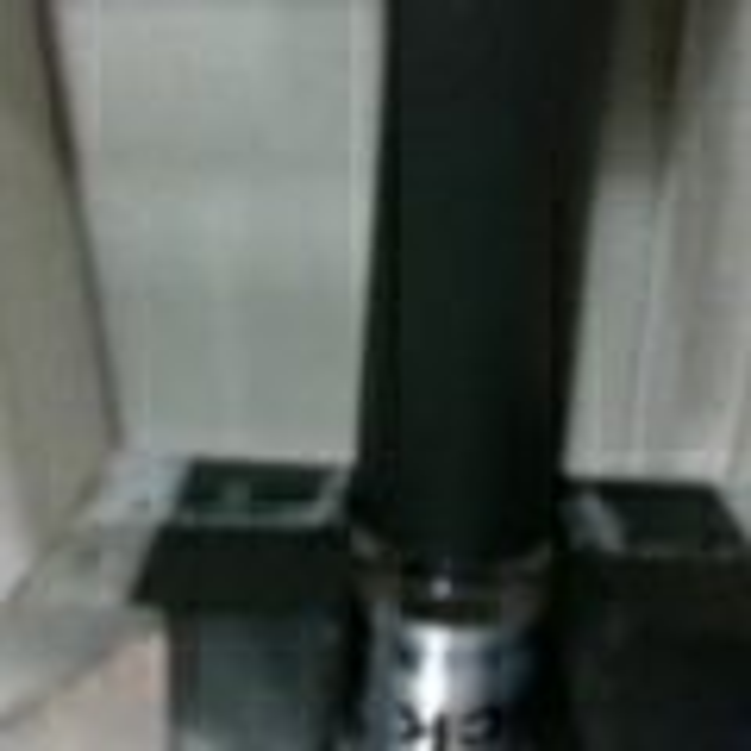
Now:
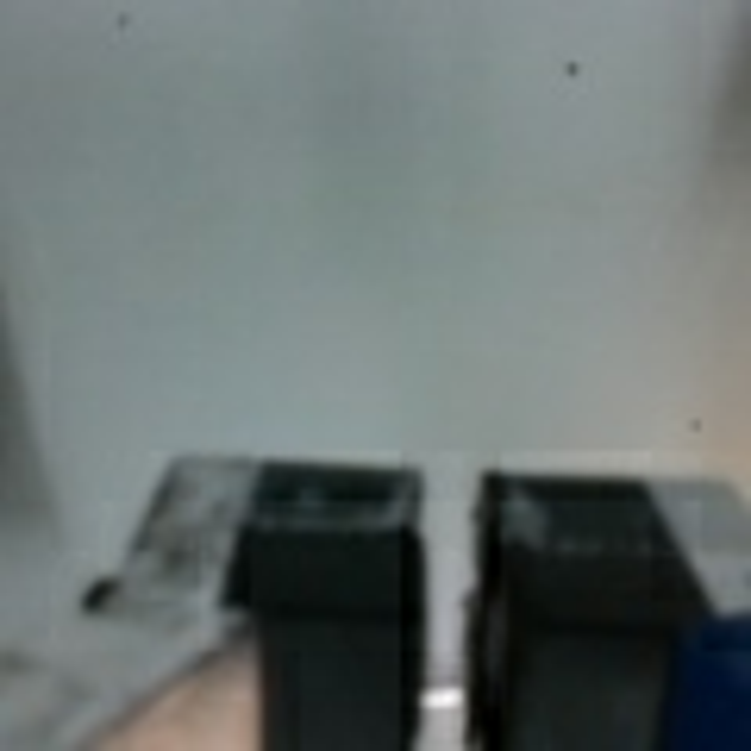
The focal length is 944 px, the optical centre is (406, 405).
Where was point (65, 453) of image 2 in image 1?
out of view
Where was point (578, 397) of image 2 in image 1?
out of view
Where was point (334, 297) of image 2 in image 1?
out of view
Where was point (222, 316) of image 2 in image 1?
out of view
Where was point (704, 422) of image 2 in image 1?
out of view
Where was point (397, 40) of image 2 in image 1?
out of view
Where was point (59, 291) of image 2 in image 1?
out of view
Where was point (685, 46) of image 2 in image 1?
out of view
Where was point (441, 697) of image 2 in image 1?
out of view
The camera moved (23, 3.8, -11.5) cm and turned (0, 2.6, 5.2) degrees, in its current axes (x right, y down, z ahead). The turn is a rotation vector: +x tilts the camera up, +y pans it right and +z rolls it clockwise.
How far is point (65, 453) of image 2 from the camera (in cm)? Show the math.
Same point in image 1: out of view, so can't triangulate
Depth ≈ 32.3 cm
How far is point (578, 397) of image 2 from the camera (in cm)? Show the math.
Same point in image 1: out of view, so can't triangulate
Depth ≈ 31.0 cm
